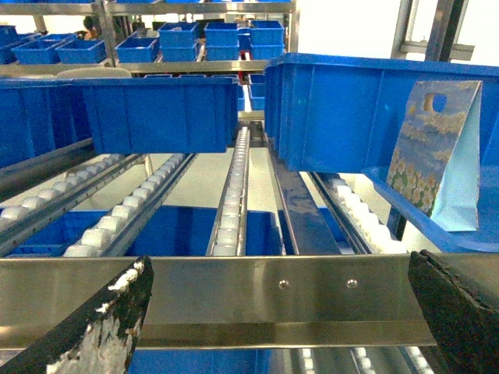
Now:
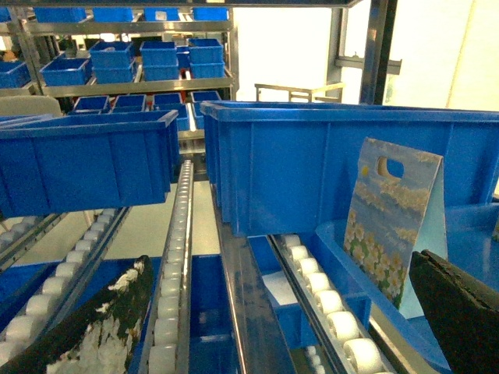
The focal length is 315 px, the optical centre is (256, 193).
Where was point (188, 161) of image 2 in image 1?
[245, 128]
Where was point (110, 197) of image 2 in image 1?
[180, 143]
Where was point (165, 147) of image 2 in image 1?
[229, 104]
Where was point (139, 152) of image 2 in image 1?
[207, 105]
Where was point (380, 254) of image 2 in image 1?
[417, 179]
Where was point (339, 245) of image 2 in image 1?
[382, 180]
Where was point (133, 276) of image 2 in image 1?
on the gripper
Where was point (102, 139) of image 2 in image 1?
[178, 91]
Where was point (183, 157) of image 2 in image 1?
[241, 124]
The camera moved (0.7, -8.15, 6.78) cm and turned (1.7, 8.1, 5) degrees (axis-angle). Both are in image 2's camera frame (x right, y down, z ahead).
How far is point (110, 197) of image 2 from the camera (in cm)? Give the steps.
Same point in image 1: (180, 143)
Lens distortion: small
With the camera's turn undone = (180, 143) rotated by (-1.7, -8.1, -5) degrees = (127, 160)
Shift in y = 160 - 197 = -37 px
Pixels from centre = 160 - 193 = -33 px
Depth = (focal length * move down - pixels from centre * move ahead) / shift = (315 * (-8.15) - (-33) * 6.78) / (-37) = (-2567.25 - (-223.74)) / (-37) = -2343.51 / (-37) = 63.3 cm
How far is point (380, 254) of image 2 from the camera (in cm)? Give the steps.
Same point in image 1: (417, 179)
Lens distortion: small
With the camera's turn undone = (417, 179) rotated by (-1.7, -8.1, -5) degrees = (363, 178)
Shift in y = 178 - 254 = -76 px
Pixels from centre = 178 - 193 = -15 px
Depth = (focal length * move down - pixels from centre * move ahead) / shift = (315 * (-8.15) - (-15) * 6.78) / (-76) = (-2567.25 - (-101.7)) / (-76) = -2465.55 / (-76) = 32.4 cm
